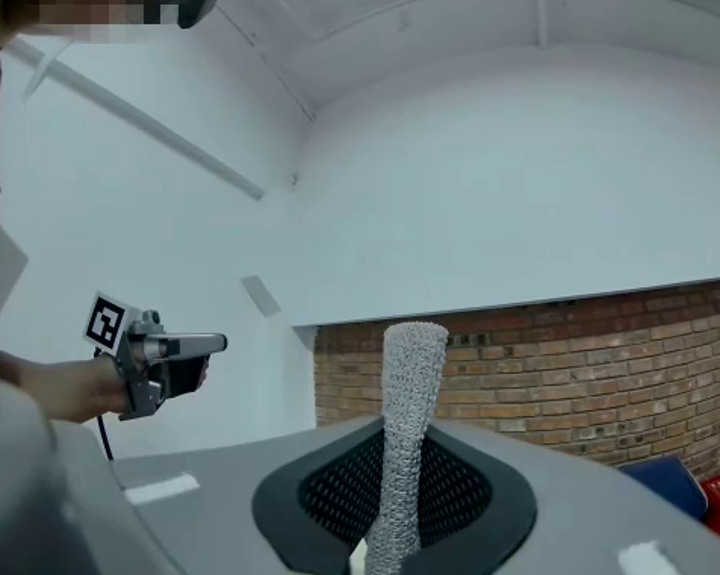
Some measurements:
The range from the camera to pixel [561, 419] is 541 millimeters.
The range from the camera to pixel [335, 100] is 1601 millimeters.
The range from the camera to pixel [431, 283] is 818 millimeters.
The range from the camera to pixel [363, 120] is 1315 millimeters.
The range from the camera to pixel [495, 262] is 706 millimeters.
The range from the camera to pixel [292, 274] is 1248 millimeters.
